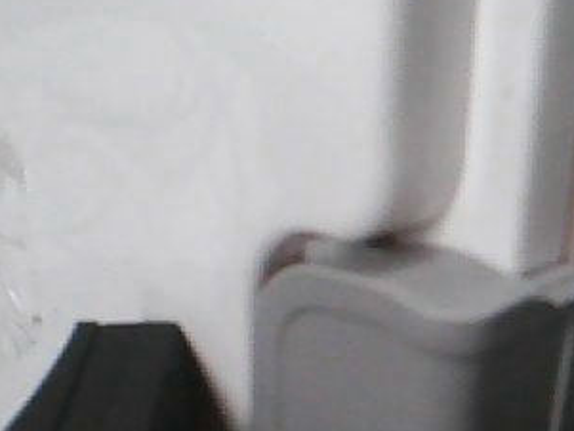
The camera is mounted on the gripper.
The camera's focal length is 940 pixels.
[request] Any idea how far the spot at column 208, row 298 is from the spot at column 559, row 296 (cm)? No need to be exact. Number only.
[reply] 4
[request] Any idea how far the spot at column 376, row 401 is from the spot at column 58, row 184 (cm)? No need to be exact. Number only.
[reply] 6
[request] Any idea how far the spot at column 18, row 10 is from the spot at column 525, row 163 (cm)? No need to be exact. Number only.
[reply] 7
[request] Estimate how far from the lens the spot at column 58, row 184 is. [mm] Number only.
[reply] 127
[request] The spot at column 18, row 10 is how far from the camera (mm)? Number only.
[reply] 118
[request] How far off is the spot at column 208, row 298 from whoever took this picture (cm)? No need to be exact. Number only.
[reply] 11
